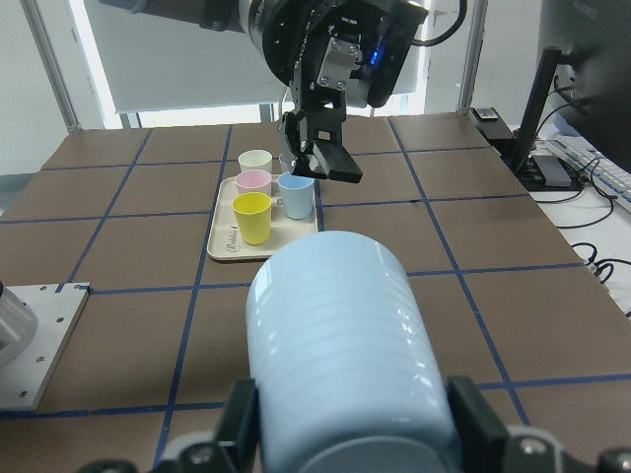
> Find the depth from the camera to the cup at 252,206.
roughly 92.2 cm
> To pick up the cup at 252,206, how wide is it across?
roughly 6.4 cm
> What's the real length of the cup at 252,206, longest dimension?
roughly 10.5 cm
